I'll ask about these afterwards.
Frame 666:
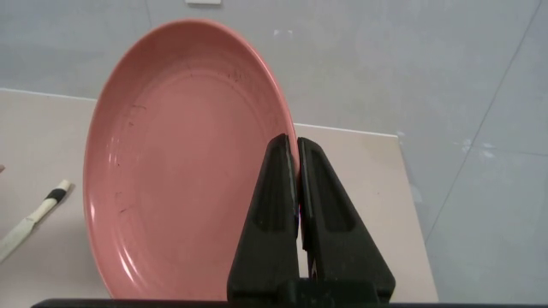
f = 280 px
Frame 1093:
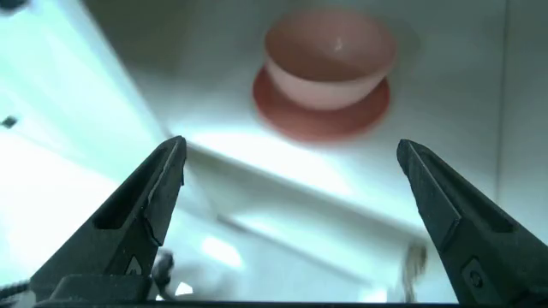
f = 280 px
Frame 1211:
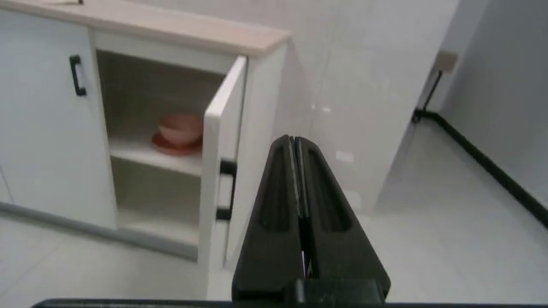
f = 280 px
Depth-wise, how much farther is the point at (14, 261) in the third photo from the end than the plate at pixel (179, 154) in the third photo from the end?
Just about 210 millimetres.
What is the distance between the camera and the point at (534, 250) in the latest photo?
Looks like 1363 millimetres.
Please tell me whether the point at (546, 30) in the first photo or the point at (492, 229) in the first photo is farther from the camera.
The point at (492, 229) in the first photo lies farther out.
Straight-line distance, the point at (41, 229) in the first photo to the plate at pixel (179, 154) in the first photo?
That's roughly 417 millimetres.
